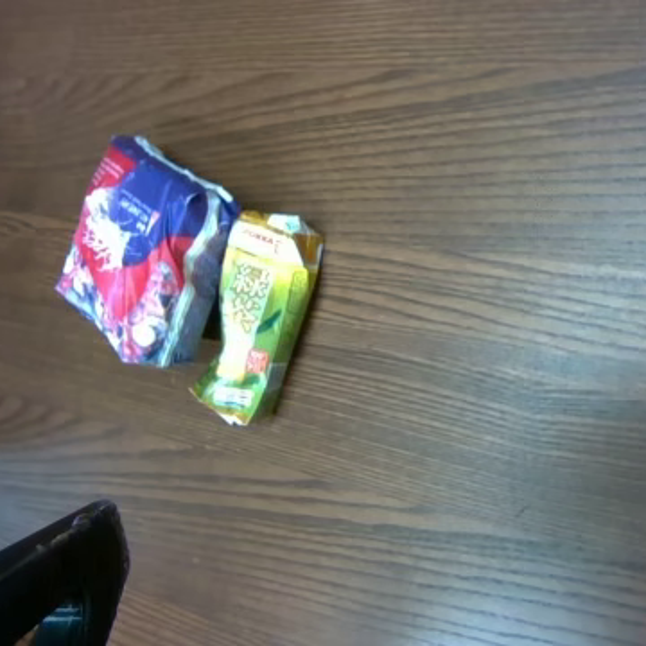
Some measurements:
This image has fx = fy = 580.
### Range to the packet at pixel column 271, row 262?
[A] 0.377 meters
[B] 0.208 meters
[A]

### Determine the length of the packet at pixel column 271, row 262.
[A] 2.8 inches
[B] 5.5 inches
[B]

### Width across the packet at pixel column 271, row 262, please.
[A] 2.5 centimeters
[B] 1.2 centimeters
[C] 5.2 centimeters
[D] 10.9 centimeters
[C]

